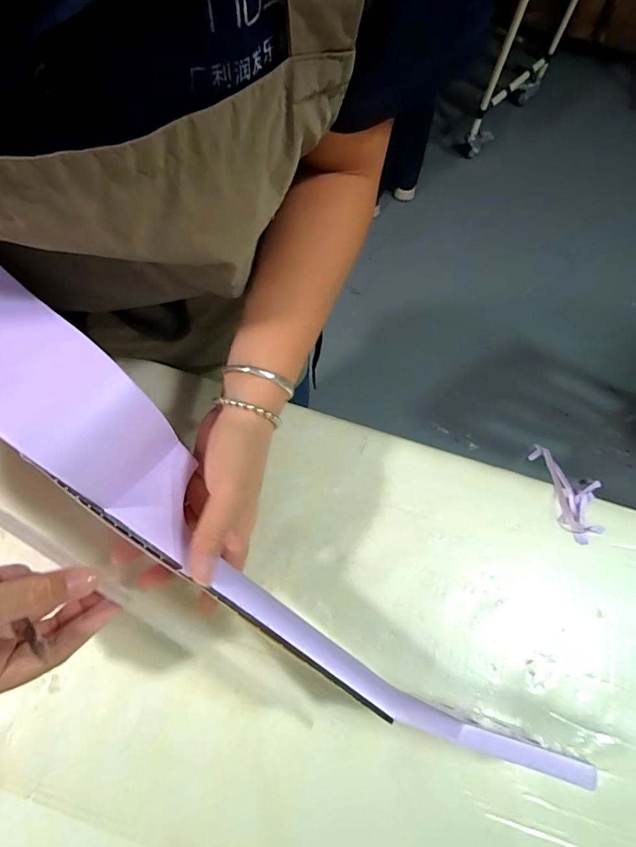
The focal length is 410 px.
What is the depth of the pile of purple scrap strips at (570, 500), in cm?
38.7
